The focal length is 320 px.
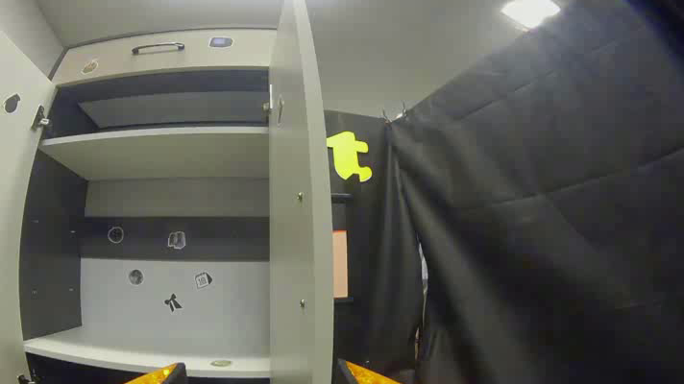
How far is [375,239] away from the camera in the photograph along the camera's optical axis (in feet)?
3.922

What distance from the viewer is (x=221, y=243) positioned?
67.7 cm

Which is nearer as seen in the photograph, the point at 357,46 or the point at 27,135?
the point at 27,135

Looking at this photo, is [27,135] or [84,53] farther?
[84,53]

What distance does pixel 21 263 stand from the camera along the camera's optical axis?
29.8 cm

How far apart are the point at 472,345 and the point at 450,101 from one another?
101.4 centimetres

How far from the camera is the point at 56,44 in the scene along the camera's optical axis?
16.39 inches

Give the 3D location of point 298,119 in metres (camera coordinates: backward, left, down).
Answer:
(-0.268, 0.036, -0.075)

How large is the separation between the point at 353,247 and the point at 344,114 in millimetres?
691

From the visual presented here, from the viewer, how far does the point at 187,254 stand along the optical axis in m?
0.642

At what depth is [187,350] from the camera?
445 millimetres

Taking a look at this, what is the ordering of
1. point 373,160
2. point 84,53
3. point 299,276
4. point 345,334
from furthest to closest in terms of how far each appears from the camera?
point 373,160 > point 345,334 > point 84,53 > point 299,276

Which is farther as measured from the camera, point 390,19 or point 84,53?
point 390,19

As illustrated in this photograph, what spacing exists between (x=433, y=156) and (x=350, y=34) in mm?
962

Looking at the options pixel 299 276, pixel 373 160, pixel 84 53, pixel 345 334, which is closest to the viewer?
pixel 299 276

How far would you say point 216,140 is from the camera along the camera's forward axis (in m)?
0.528

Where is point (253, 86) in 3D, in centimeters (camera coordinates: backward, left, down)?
(-60.9, 17.5, -26.3)

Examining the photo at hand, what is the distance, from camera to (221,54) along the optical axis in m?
0.541

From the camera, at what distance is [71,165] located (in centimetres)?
49.3

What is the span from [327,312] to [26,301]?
56.3 centimetres

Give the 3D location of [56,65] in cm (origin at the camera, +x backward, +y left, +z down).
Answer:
(-41.7, 60.2, -38.1)

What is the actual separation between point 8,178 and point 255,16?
66.6cm

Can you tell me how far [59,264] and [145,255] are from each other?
22.0 centimetres
